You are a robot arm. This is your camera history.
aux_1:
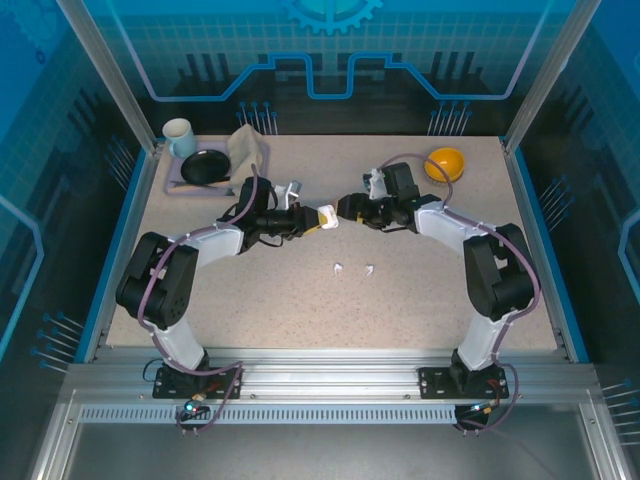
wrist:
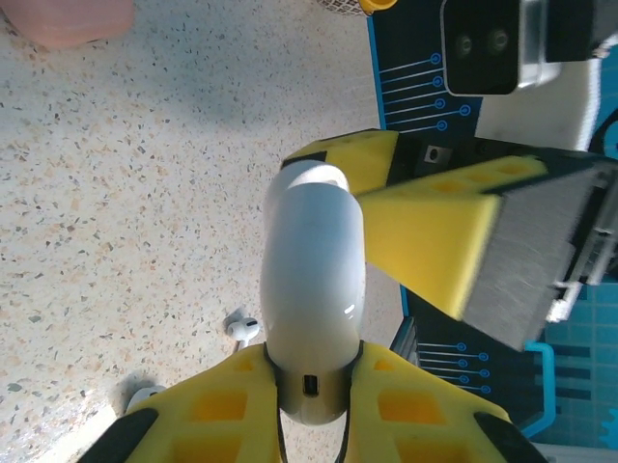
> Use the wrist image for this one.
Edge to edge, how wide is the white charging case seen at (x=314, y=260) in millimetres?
approx. 20 millimeters
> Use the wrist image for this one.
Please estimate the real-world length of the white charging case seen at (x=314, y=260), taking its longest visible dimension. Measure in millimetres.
approx. 61 millimeters
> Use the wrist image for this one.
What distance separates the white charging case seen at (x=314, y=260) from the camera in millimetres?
approx. 68 millimeters
